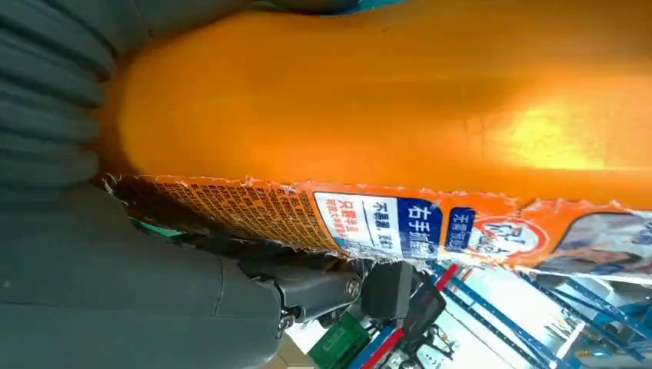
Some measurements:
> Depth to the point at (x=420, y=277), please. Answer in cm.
Somewhere near 195.1 cm.
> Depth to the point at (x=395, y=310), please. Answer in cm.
Somewhere near 91.2 cm.
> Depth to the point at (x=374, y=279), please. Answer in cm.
Somewhere near 94.3 cm.
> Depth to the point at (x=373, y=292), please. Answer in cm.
Somewhere near 93.4 cm.
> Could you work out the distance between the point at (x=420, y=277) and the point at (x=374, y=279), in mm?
Looks like 1126 mm.
